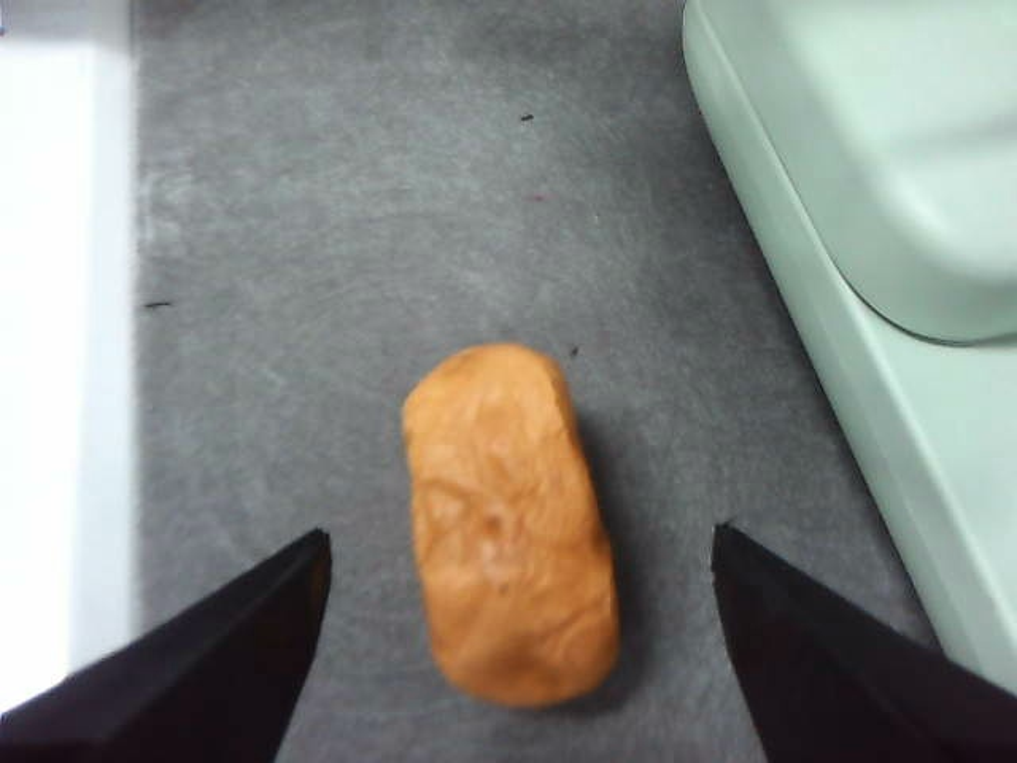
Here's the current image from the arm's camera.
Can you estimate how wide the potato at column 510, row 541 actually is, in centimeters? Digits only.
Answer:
4.6
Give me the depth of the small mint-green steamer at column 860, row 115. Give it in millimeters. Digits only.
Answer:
181
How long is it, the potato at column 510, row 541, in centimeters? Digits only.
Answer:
9.0
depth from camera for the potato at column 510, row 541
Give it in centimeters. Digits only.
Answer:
16.9
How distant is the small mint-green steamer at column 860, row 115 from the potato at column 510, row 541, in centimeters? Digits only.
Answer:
13.7
